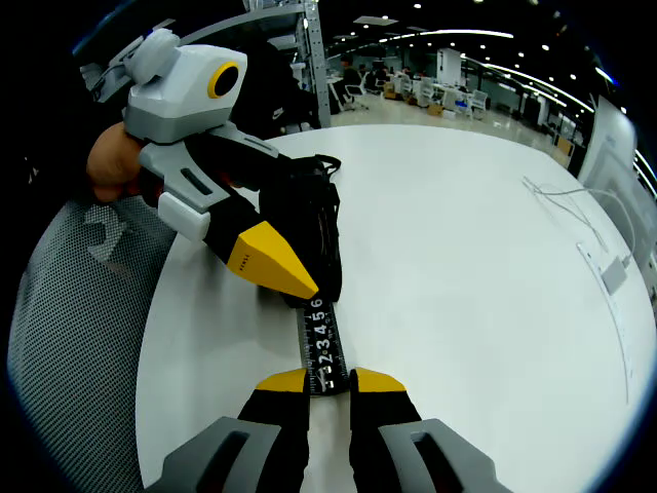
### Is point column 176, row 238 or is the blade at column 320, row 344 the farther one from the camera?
Probably point column 176, row 238.

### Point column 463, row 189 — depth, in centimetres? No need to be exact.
The camera is 22 centimetres from point column 463, row 189.

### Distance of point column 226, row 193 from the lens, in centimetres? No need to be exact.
I'd estimate 11 centimetres.

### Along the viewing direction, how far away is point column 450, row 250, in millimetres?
Somewhere near 170 millimetres.

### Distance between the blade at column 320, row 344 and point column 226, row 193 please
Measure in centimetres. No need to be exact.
Estimated: 10 centimetres.

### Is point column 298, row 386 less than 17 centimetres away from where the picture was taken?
Yes

